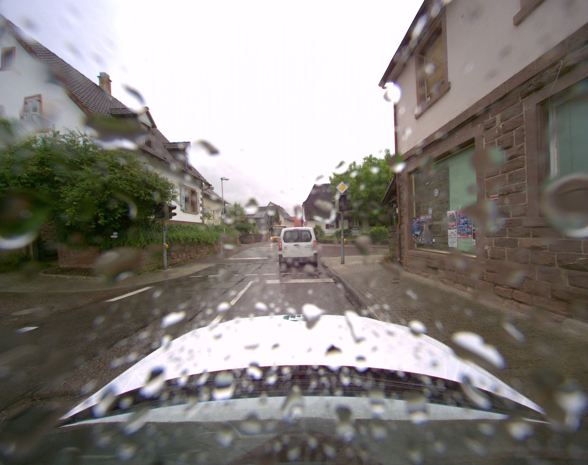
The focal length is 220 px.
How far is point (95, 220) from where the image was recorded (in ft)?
24.7

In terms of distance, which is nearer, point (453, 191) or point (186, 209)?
point (453, 191)

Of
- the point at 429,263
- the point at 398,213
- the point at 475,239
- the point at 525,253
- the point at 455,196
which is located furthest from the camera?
the point at 398,213

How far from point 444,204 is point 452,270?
1.64 metres

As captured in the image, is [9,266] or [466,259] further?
[9,266]

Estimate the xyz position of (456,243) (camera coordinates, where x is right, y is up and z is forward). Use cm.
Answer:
(377, -28, 524)

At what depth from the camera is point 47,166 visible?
716 centimetres

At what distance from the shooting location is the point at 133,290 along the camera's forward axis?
350 inches

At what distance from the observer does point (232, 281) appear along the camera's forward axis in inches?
285

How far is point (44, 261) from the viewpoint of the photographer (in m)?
8.99

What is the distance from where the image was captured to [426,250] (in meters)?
6.36

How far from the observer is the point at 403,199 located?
7224mm

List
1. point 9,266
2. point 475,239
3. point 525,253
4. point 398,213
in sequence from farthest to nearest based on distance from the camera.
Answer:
point 9,266 → point 398,213 → point 475,239 → point 525,253

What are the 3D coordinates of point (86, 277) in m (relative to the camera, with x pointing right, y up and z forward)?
(-7.59, -1.65, 7.89)

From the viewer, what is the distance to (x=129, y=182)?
811cm

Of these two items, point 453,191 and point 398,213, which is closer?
point 453,191

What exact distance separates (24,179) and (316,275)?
9.62 meters

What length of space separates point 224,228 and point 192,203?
3.34 meters

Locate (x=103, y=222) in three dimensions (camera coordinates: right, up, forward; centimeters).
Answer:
(-740, 33, 837)

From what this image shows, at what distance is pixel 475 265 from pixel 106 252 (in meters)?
11.9

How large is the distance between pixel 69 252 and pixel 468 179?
13.7 meters

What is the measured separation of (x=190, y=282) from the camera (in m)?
13.2

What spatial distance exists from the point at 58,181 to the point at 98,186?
112cm
